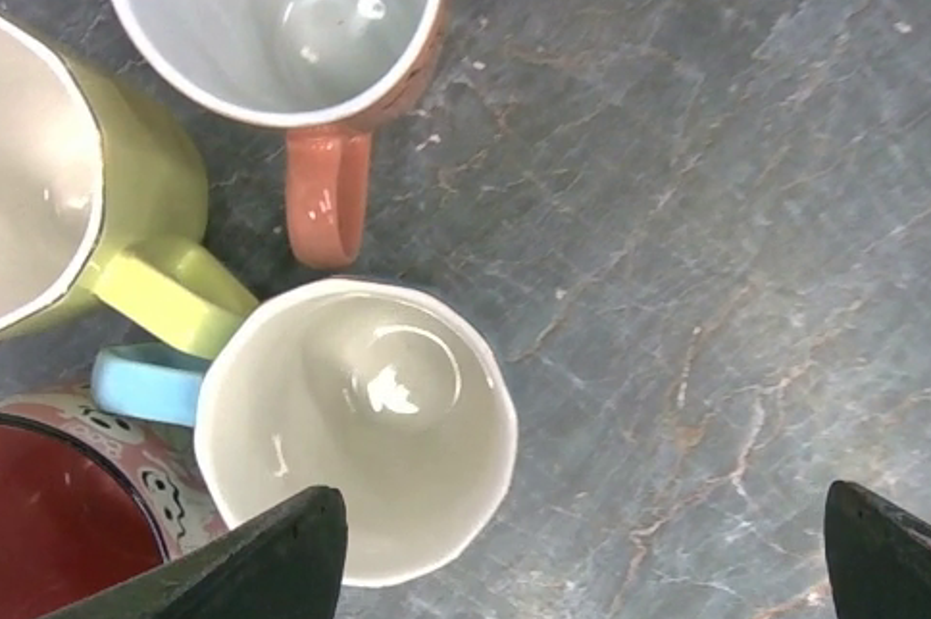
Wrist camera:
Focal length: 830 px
Operator: If I pad the canvas so the peach-handled mug @ <281, 20> ends up centred, which side needs no padding, right or left?
Robot: right
Operator: Nudging the peach-handled mug @ <281, 20> so it sits further from the image's vertical centre line means moving it which way, left or right?
Robot: left
